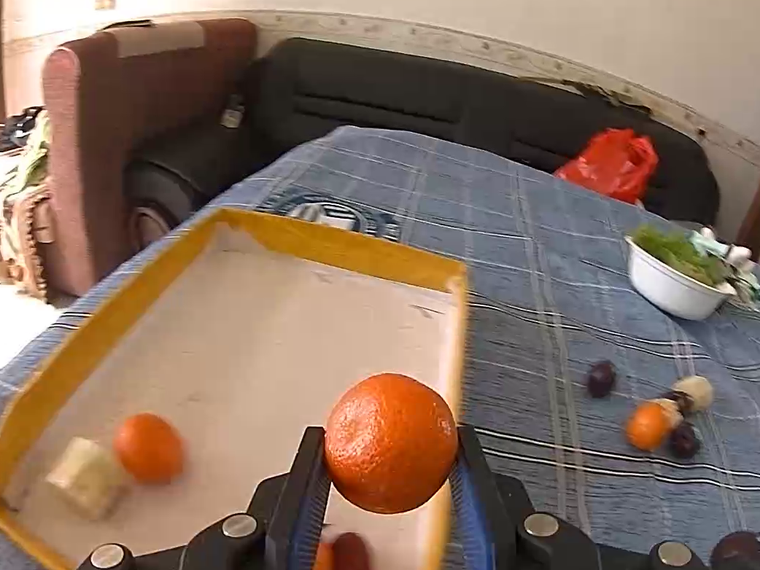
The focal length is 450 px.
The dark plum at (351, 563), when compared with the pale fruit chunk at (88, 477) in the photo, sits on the right.
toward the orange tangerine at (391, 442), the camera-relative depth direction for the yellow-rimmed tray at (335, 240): closer
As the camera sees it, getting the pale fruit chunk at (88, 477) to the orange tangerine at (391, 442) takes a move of 15 cm right, 5 cm up and 7 cm back.
